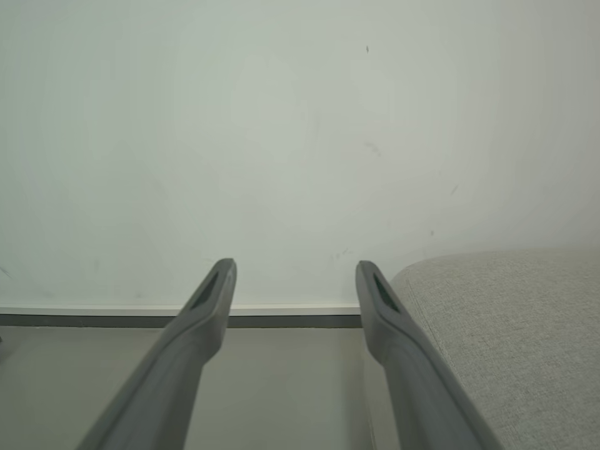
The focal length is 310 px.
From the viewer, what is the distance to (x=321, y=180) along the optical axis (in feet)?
1.962

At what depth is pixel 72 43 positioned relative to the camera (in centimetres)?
52.5

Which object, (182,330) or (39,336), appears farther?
(39,336)

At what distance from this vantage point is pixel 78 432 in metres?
0.502

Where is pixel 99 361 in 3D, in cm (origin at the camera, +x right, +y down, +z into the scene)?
(-46.5, 31.5, 66.9)

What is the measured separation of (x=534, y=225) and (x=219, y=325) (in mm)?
726

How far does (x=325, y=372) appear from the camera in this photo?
62.7 centimetres

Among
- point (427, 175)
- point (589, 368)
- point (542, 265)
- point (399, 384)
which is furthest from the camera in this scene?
point (427, 175)

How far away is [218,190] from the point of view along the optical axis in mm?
616

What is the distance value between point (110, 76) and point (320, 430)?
73.0 cm

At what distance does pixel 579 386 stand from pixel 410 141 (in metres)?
0.449

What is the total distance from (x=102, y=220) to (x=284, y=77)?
0.484 metres

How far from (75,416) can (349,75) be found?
2.661ft

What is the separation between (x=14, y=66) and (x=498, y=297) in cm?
83.6

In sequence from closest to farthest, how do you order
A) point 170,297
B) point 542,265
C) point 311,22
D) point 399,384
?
point 399,384, point 542,265, point 311,22, point 170,297

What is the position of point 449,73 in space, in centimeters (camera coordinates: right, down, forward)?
(24.6, -24.9, 51.4)

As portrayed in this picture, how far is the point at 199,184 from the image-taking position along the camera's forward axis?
2.010 ft

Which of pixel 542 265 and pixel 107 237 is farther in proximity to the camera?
pixel 107 237

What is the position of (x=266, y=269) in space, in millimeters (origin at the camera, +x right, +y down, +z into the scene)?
(-77, 101, 684)

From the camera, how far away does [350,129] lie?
0.558m

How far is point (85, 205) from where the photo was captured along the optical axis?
0.643 m

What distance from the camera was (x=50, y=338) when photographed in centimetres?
74.3

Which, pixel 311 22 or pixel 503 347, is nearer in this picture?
pixel 503 347
